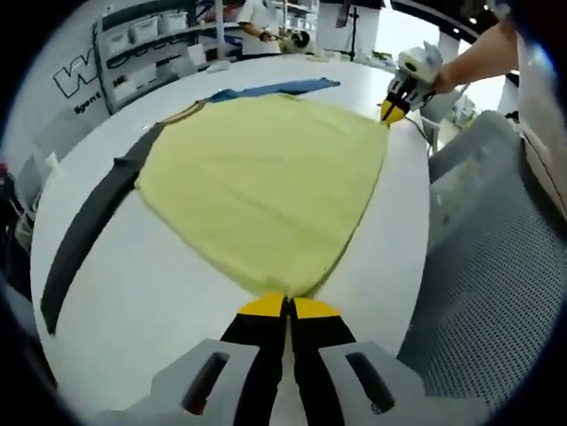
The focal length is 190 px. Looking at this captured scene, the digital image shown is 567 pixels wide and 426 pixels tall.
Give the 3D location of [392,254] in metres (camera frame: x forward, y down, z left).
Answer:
(0.151, 0.038, -0.097)

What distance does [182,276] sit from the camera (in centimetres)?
13.3

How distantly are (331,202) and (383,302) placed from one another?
106 millimetres

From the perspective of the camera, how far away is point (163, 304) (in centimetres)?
11.6

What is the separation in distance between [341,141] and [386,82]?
2.932 ft

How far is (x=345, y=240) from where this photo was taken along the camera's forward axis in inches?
6.23

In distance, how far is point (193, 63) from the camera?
1477mm

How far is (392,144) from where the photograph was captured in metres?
0.271

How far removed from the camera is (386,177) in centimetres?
21.6

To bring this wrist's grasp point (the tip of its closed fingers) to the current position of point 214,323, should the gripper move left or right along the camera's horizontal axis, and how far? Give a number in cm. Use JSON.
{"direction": "left", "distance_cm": 5.0}

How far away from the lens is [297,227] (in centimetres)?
16.5

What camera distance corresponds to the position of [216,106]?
0.347 metres

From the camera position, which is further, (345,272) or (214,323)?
(345,272)

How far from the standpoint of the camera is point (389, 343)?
0.336 ft

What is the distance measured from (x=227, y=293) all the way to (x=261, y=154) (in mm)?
169

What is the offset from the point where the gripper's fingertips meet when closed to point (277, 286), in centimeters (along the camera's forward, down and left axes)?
(0.6, 0.3, 0.4)

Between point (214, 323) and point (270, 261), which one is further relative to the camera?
point (270, 261)

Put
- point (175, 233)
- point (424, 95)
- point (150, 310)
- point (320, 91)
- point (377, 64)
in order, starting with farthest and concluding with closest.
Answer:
1. point (377, 64)
2. point (320, 91)
3. point (424, 95)
4. point (175, 233)
5. point (150, 310)

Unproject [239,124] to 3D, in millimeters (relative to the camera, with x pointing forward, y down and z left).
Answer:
(285, -148, 80)

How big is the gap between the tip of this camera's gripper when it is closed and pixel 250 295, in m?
0.027

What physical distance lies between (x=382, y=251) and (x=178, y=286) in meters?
0.179

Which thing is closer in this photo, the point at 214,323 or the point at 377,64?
the point at 214,323

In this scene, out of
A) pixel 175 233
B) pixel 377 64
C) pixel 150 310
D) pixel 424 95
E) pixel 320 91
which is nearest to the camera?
pixel 150 310

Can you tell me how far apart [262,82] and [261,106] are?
24.2 centimetres

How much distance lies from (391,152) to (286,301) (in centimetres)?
26.9

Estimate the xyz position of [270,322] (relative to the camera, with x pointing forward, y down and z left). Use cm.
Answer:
(7.7, 5.1, 0.8)

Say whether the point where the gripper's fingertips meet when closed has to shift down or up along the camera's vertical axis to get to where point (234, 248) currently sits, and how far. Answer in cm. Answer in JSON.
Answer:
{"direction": "up", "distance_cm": 2.1}
